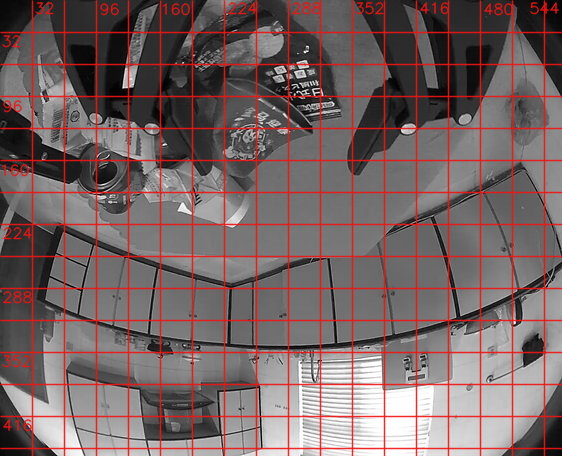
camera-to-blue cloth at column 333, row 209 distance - 0.33 meters
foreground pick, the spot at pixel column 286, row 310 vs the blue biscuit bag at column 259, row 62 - the blue biscuit bag at column 259, row 62
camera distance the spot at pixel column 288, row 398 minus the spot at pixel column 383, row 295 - 0.66 meters
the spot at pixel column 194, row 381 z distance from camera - 2.08 meters
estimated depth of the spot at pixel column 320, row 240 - 0.42 meters
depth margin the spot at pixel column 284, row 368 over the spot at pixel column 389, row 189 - 1.85 meters
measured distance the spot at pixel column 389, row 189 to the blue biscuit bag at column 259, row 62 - 0.25 meters
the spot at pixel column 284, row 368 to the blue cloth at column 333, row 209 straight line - 2.49 meters
